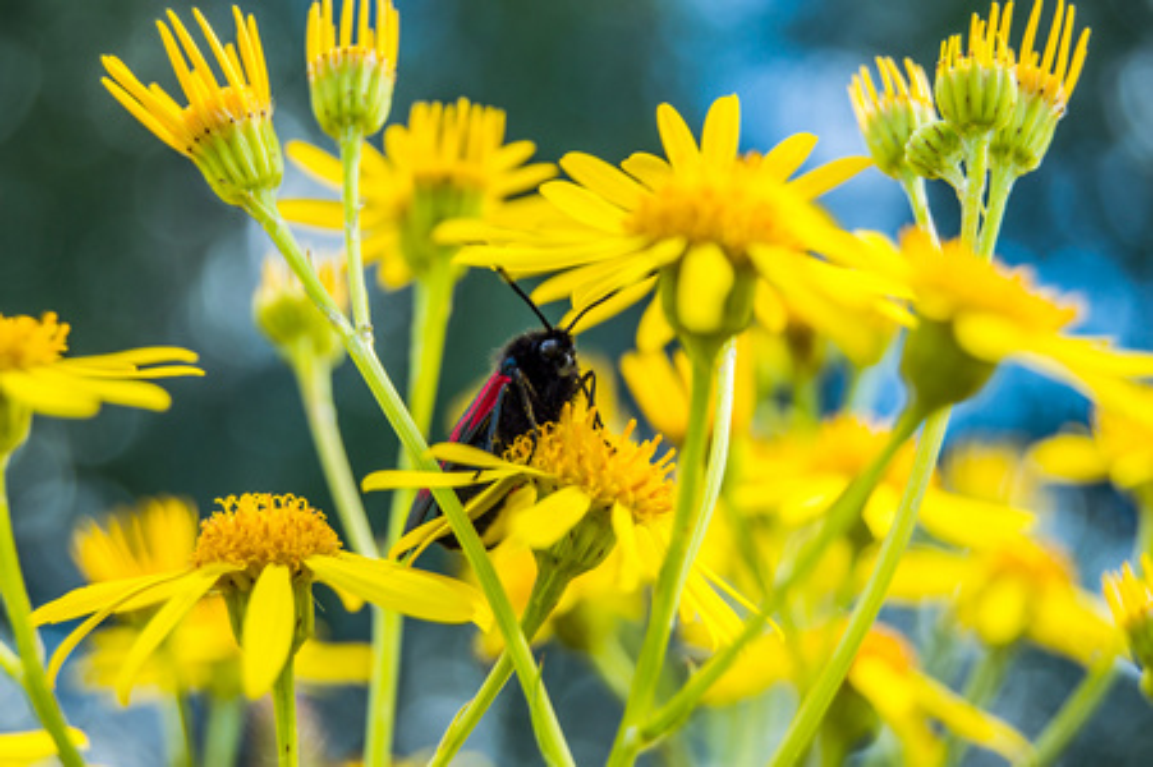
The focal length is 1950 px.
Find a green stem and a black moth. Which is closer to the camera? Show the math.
Green stem: at (783, 586), depth ≈ 8.1 cm
Black moth: at (515, 405), depth ≈ 11.2 cm
Depths: 8.1 < 11.2
Closer to the camera: green stem
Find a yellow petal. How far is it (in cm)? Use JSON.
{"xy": [405, 589], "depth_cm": 8.8}
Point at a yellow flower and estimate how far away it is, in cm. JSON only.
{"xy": [259, 586], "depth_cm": 9.3}
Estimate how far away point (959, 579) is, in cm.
14.6
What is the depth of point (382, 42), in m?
0.10
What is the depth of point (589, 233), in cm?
9.4
